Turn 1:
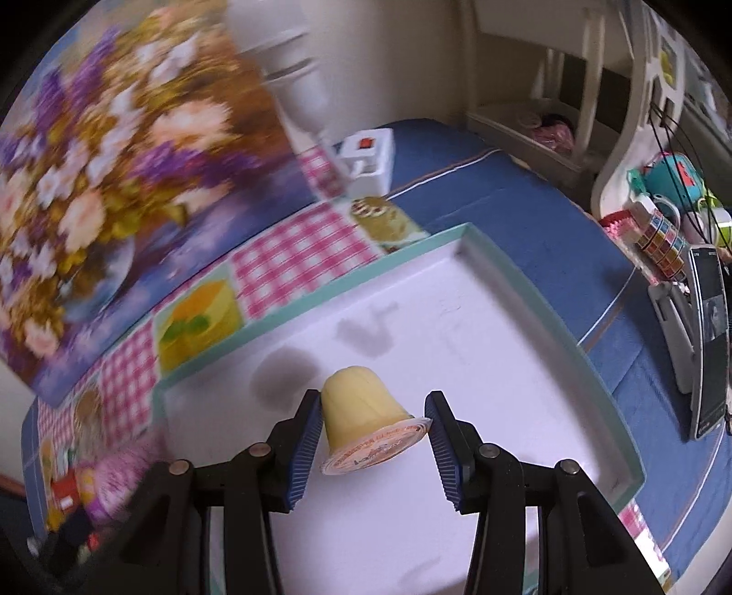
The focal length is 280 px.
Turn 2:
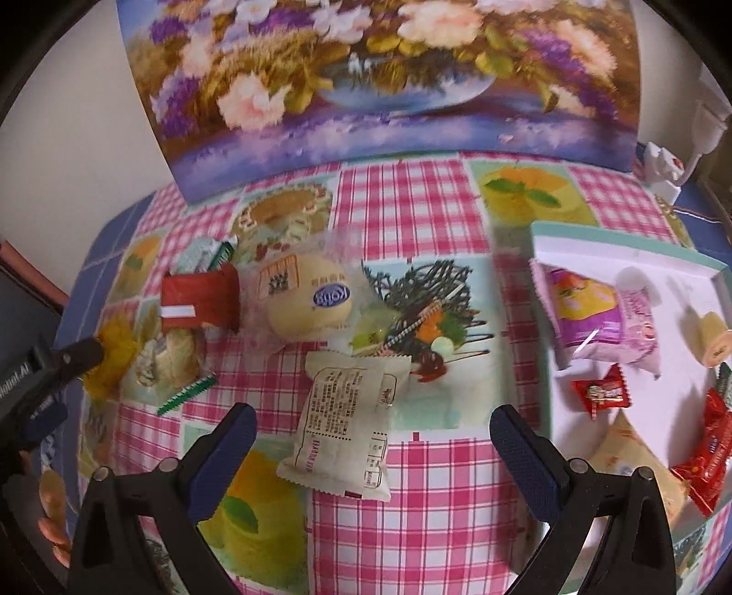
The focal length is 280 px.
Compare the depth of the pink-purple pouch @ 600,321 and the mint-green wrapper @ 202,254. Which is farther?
My answer is the mint-green wrapper.
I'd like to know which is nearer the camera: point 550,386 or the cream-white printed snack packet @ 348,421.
Should be point 550,386.
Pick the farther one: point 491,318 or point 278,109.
Point 278,109 sits farther back.
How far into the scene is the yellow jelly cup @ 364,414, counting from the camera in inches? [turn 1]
Looks like 4.2 inches.
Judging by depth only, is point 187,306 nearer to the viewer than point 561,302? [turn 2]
No.
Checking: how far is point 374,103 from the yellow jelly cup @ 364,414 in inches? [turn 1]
The distance is about 16.6 inches.
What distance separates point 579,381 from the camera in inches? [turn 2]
Looks like 5.0 inches.
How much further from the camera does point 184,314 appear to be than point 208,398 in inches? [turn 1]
Roughly 2.1 inches.
